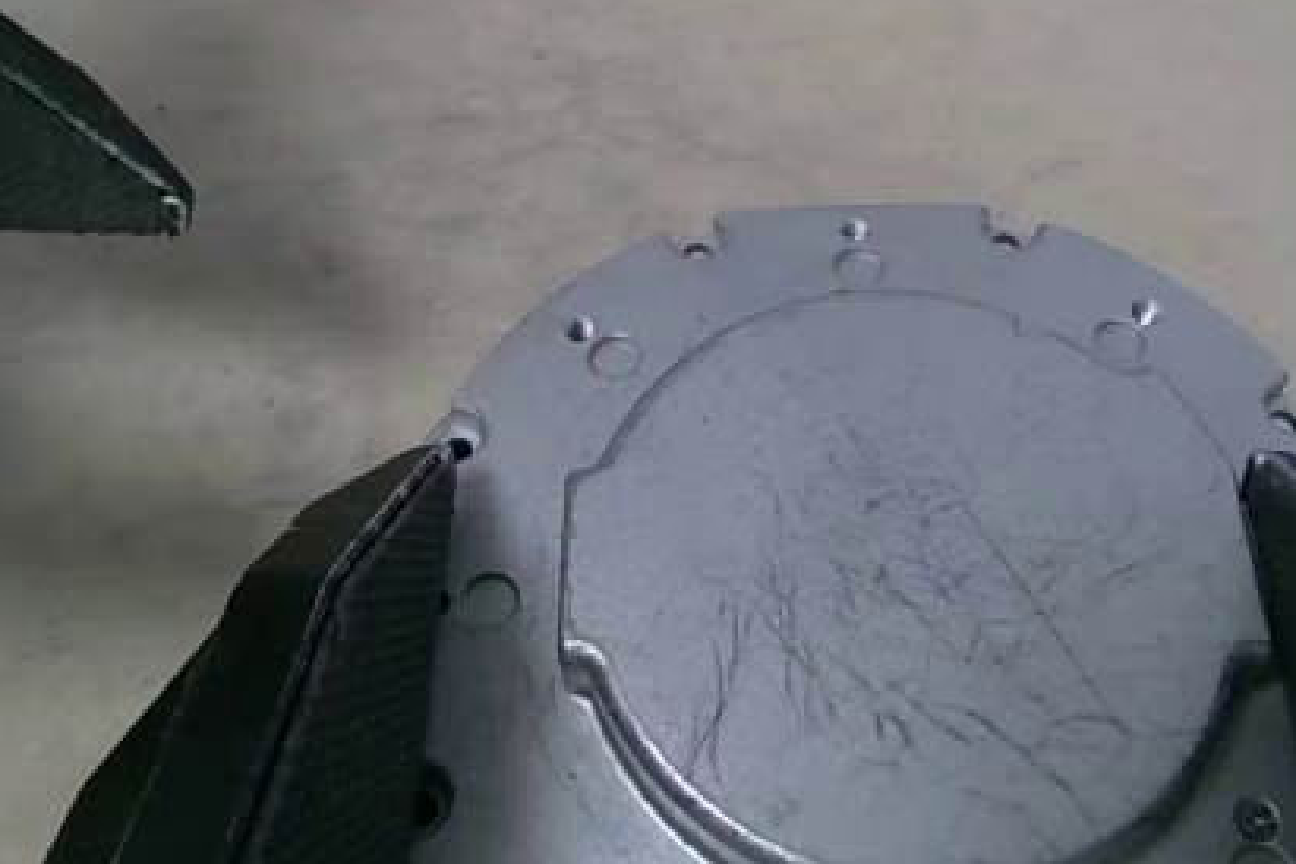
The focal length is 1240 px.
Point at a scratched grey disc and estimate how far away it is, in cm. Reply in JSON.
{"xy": [859, 739], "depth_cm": 8.9}
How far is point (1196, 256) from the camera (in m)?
0.17
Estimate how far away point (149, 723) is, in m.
0.07
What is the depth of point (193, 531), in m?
0.15
